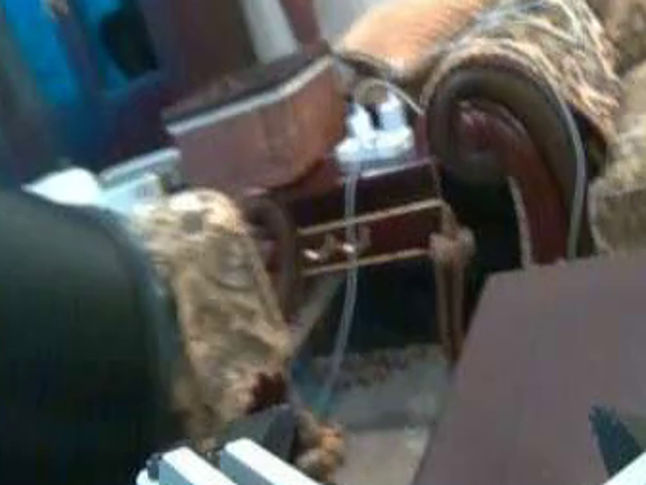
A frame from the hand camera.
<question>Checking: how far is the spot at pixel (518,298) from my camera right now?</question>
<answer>78.8 centimetres</answer>
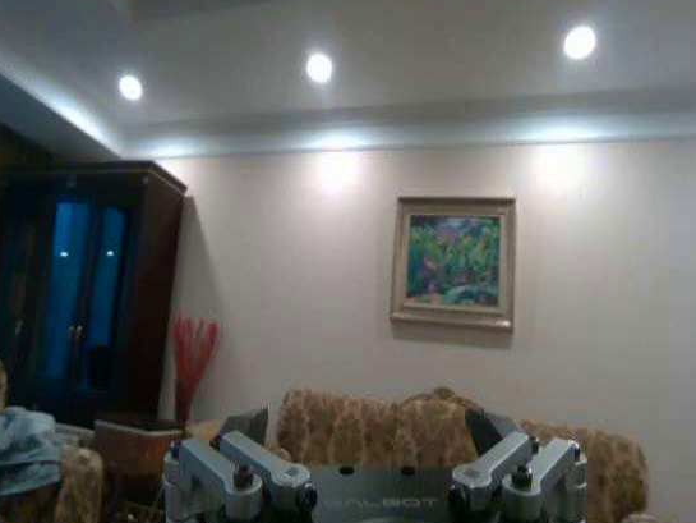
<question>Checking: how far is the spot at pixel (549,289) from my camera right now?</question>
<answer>250.9 centimetres</answer>
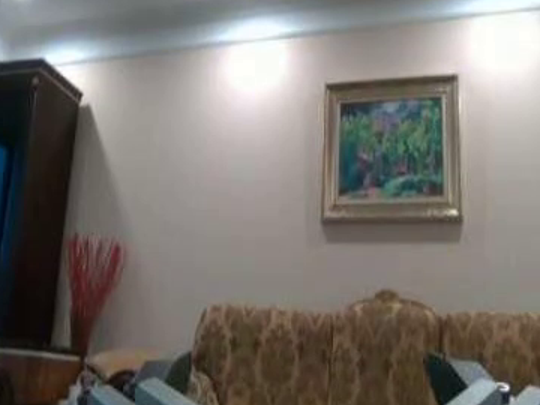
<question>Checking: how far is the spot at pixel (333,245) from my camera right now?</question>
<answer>274.9 centimetres</answer>
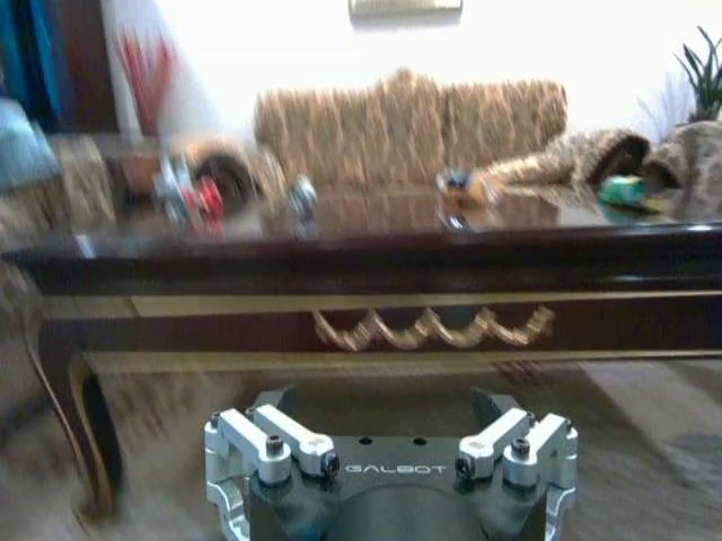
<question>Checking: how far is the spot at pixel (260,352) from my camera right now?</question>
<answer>72.3 centimetres</answer>
